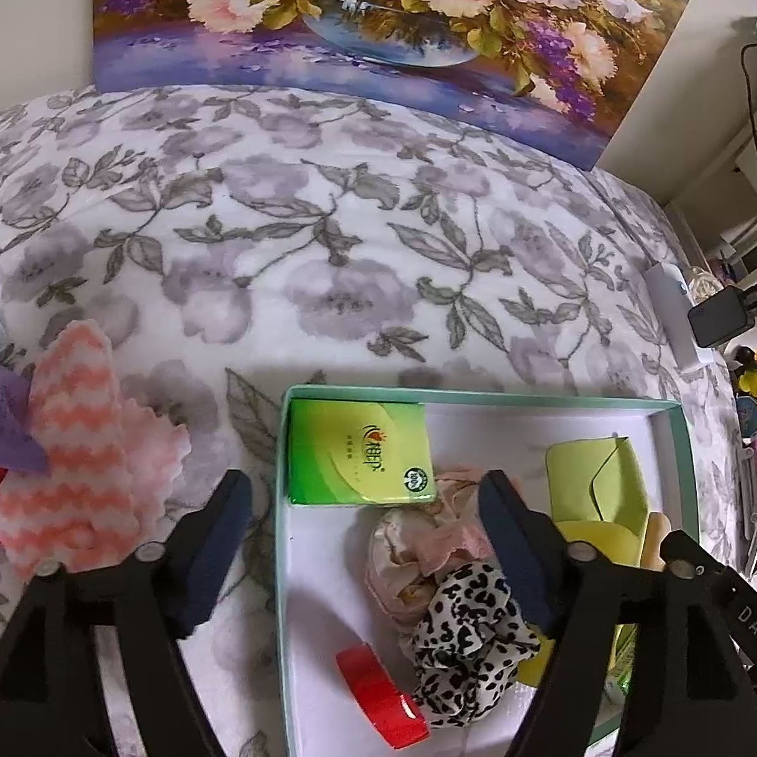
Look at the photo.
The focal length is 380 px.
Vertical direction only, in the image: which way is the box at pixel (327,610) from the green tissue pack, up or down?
down

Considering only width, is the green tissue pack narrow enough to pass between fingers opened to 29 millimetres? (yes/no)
no

